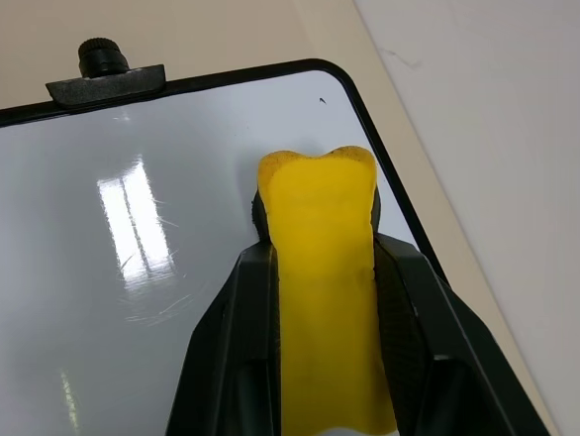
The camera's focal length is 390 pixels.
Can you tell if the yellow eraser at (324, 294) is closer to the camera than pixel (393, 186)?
Yes.
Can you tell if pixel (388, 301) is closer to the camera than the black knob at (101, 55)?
Yes.
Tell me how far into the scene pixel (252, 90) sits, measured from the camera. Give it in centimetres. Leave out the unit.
12.2
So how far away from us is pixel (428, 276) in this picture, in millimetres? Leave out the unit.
78
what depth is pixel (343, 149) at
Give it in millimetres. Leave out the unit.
103
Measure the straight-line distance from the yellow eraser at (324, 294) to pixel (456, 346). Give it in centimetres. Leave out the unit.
3.2
